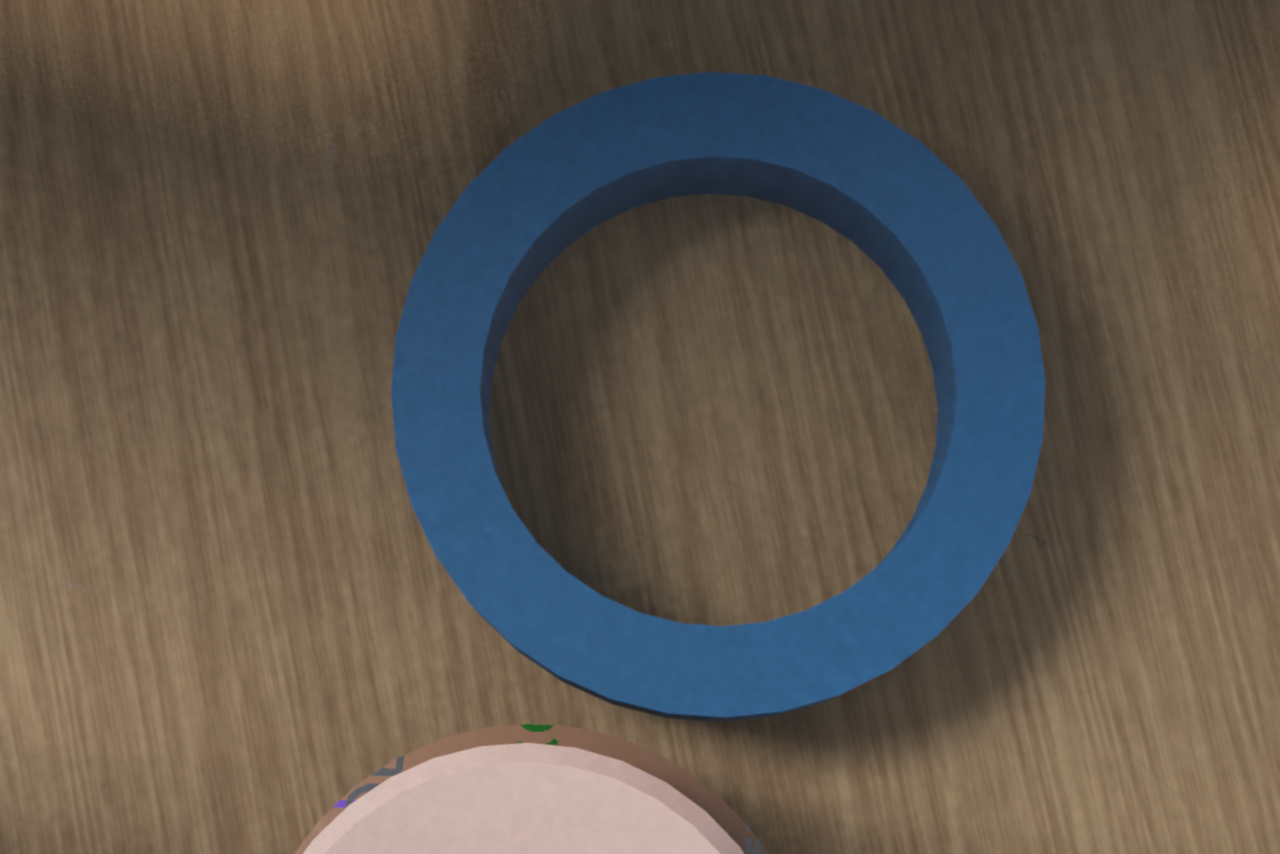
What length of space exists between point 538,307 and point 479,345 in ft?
0.09

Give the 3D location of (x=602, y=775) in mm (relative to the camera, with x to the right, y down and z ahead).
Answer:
(-4, 37, 247)

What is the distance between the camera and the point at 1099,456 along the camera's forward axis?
0.40 meters

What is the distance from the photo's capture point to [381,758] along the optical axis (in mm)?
389

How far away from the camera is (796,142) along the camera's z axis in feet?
1.25

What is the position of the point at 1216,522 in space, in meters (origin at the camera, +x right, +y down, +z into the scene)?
(0.097, 0.016, 0.395)

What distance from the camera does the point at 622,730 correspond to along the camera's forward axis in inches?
15.34

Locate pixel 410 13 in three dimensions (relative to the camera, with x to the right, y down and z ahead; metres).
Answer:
(-0.040, -0.072, 0.409)

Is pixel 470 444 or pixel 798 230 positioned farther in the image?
pixel 798 230

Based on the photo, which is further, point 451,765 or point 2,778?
point 2,778

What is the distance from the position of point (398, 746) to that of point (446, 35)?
123 mm

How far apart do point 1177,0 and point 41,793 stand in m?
0.24

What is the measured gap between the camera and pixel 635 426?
0.40 metres

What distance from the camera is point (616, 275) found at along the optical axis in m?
0.40

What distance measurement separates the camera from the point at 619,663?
367 mm

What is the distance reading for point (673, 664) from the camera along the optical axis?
0.37 metres

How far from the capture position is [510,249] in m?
0.38

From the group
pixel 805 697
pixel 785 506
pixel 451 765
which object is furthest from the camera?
pixel 785 506

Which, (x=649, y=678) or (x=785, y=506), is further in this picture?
(x=785, y=506)

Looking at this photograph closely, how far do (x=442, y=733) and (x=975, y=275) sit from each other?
0.12m

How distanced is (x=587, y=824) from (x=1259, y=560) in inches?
7.28

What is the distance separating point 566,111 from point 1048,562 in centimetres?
11.0

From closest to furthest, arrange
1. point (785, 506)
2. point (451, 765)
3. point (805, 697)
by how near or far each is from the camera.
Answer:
point (451, 765)
point (805, 697)
point (785, 506)
